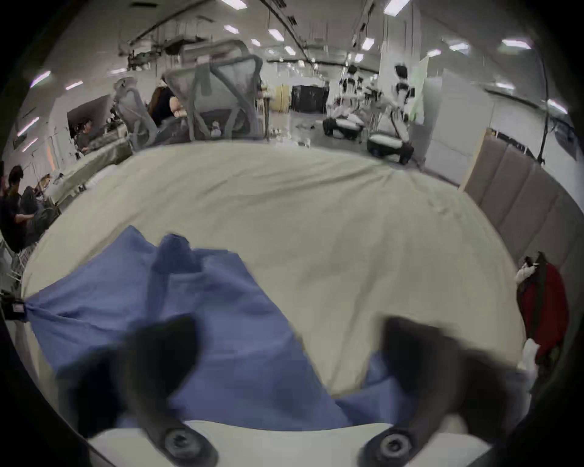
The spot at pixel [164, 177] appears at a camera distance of 0.467 m.
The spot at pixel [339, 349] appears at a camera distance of 0.165 m.
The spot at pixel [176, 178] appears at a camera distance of 0.454 m.
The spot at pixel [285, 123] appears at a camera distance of 3.740 m.
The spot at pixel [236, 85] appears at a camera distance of 0.608 m.
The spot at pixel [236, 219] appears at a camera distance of 0.321 m.
